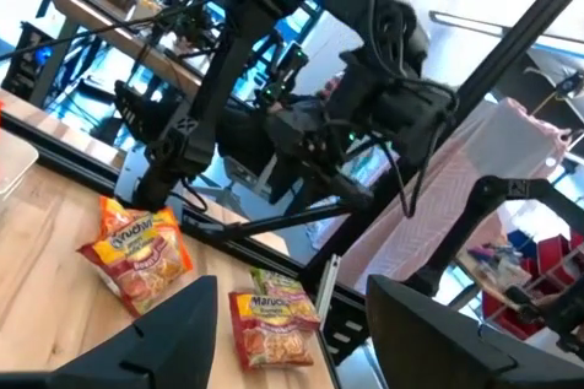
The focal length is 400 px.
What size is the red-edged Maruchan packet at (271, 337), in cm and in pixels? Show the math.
Real size ≈ 11.3 cm
Edges: (268, 295), (274, 366)
Apparent size = √((274 - 268)² + (366 - 295)²) = 71 px
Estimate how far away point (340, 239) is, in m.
0.824
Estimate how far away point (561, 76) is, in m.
4.289
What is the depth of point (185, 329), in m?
0.073
